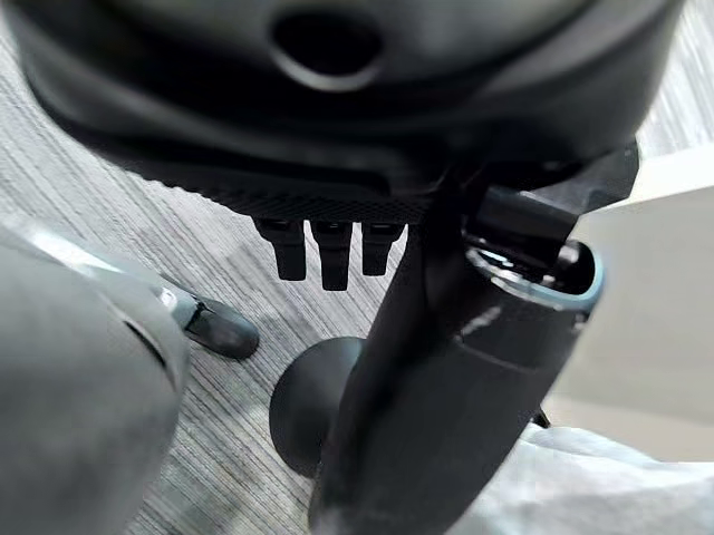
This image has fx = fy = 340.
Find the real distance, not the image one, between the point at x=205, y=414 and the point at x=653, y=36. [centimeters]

roughly 63.1 centimeters

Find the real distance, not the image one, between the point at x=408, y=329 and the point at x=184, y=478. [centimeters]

roughly 62.7 centimeters

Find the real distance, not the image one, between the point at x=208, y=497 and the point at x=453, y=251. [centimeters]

roughly 66.7 centimeters

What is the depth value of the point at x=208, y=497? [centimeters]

It's roughly 55.3 centimeters from the lens.

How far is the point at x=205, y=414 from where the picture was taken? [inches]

21.3 inches.

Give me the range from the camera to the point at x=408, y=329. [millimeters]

It's roughly 82 millimeters from the lens.

